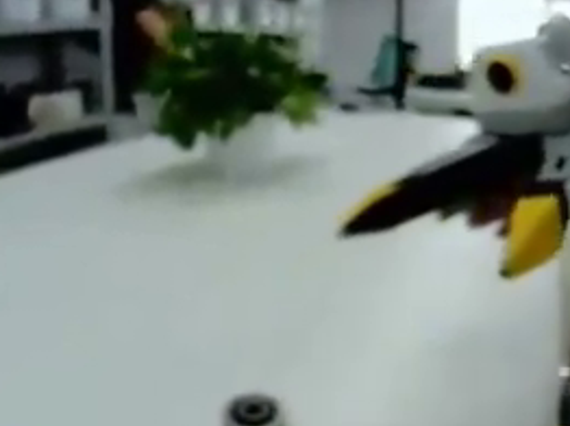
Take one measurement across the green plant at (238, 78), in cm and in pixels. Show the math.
Actual size ≈ 28.5 cm
Edges: (154, 96), (303, 65)
Size in pixels = sqrt((303 - 154)^2 + (96 - 65)^2) = 152 px
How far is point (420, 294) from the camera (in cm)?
46.5
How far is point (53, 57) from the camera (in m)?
2.416
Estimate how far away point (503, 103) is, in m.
0.265
